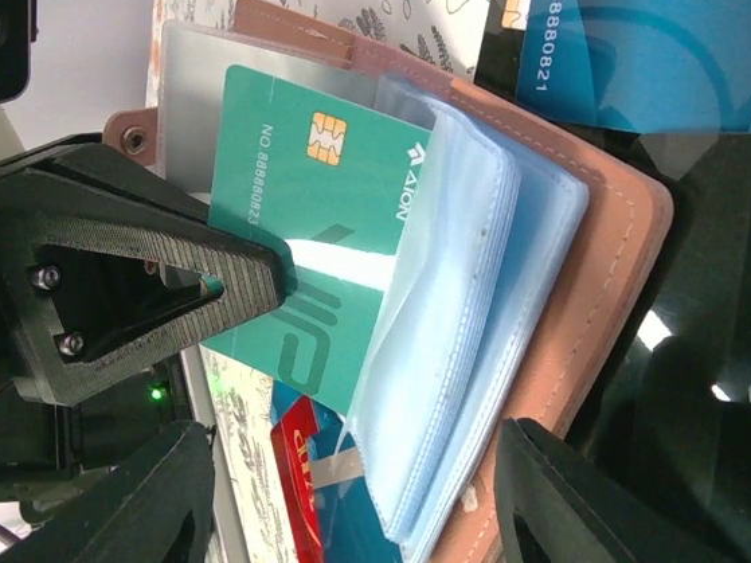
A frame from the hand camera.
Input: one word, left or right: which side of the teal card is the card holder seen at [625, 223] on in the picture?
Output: right
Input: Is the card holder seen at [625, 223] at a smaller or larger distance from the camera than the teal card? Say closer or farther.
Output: closer
